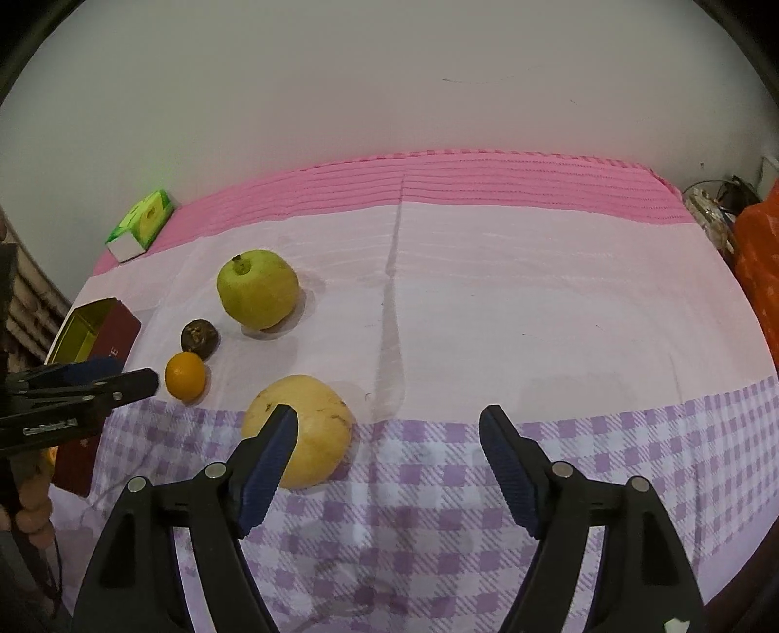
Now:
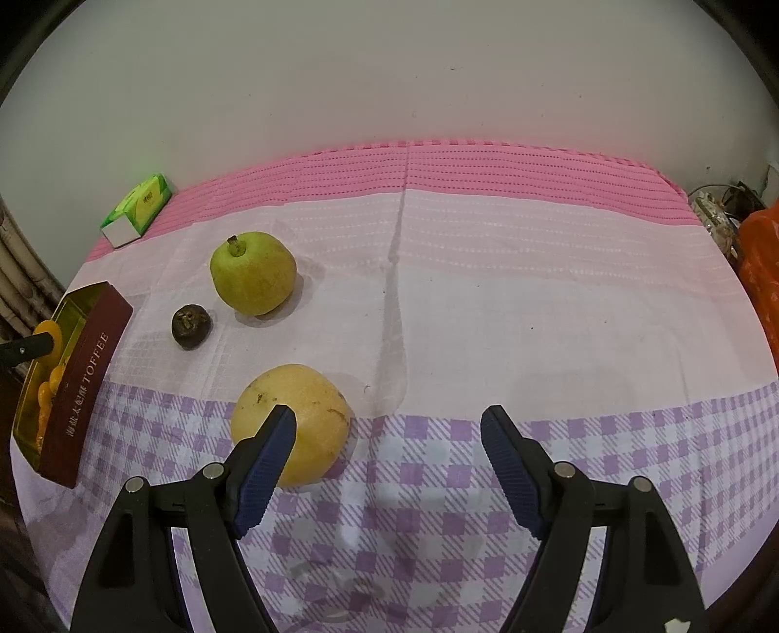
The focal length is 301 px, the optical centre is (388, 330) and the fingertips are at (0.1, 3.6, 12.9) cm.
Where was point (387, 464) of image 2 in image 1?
[387, 466]
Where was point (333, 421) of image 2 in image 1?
[336, 426]
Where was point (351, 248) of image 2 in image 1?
[351, 261]
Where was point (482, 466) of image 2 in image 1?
[476, 466]
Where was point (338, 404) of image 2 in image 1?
[341, 411]
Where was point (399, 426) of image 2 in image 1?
[398, 430]
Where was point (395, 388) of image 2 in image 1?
[393, 394]
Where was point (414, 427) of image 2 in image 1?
[412, 430]
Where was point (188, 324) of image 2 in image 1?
[197, 338]
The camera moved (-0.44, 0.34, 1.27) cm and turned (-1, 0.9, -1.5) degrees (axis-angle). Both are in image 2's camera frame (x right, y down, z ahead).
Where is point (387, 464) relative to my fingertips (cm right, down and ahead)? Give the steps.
Same point in image 1: (387, 466)
Lens distortion: small
Without the rotation = (387, 466) rotated by (1, -0.9, 1.5) degrees = (379, 460)
Parallax in x = 379 - 387 = -8 px, too small to triangulate
Depth: about 14.7 cm
Right of the camera: about 0.0 cm
Down from the camera: about 7.1 cm
Offset = (right, down, depth) - fingertips = (0.0, 7.1, 14.7) - (0.1, 3.6, 12.9) = (-0.1, 3.5, 1.8) cm
Between the fingers? no
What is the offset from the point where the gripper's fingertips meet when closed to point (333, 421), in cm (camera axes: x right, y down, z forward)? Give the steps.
Same point in image 1: (336, 426)
Lens distortion: small
Without the rotation = (336, 426) rotated by (1, -0.9, 1.5) degrees = (329, 419)
Parallax in x = 329 - 333 = -4 px, too small to triangulate
Depth: about 13.9 cm
Right of the camera: about -2.6 cm
Down from the camera: about 4.4 cm
Offset = (right, down, depth) - fingertips = (-2.6, 4.4, 13.9) - (0.1, 3.6, 12.9) = (-2.7, 0.8, 1.0) cm
Between the fingers? maybe
